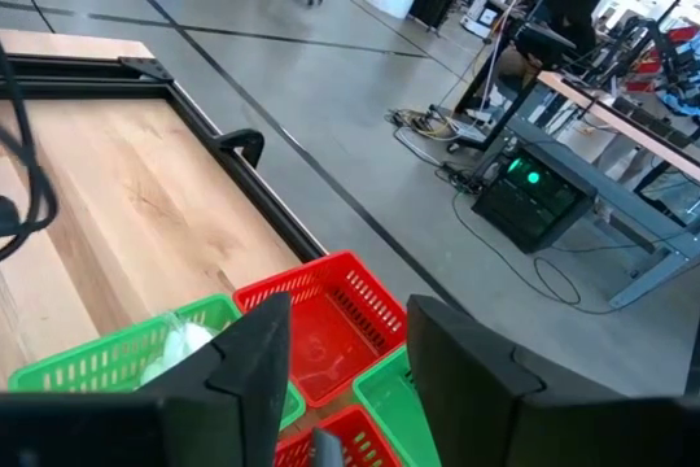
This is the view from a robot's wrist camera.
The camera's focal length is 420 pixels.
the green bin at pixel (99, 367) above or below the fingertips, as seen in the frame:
below
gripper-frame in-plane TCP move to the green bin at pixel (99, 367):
left by 15.5 centimetres, then down by 12.9 centimetres
